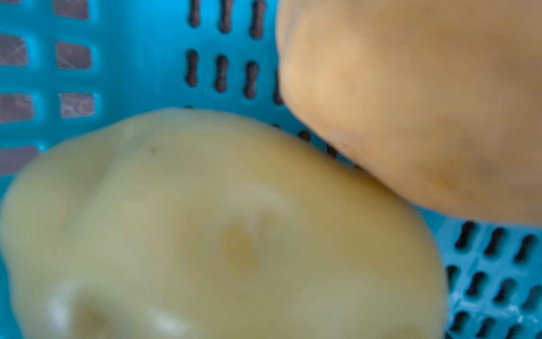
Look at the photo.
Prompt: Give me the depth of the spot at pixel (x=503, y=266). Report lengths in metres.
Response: Roughly 0.078 metres.

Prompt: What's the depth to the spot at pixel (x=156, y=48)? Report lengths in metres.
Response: Roughly 0.082 metres.

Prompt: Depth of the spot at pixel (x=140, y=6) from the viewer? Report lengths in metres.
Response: Roughly 0.080 metres.

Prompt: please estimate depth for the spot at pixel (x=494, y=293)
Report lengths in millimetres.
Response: Roughly 82 millimetres.

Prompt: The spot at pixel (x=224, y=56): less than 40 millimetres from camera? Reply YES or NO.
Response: NO.

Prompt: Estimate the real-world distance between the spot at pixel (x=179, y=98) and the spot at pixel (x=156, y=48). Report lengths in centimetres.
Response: Roughly 1.4 centimetres.

